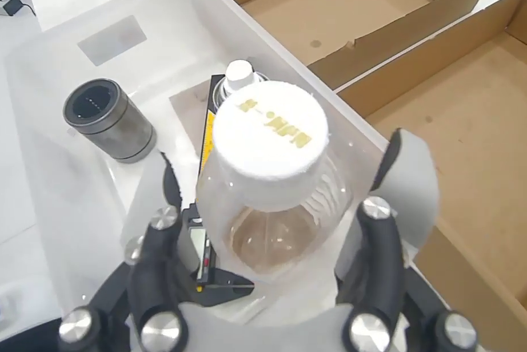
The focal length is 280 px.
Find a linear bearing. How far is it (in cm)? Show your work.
Position in the image: (108, 119)
Edges: (93, 143), (129, 99)
Size in pixels = √((129 - 93)² + (143 - 99)²) = 57 px
Actual size ≈ 5.0 cm
Depth = focal length × actual size / size in pixels = 280 × 5.0 / 57 = 24.6 cm
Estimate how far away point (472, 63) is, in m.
0.32
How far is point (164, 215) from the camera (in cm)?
9.0
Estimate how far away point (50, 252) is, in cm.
14.3
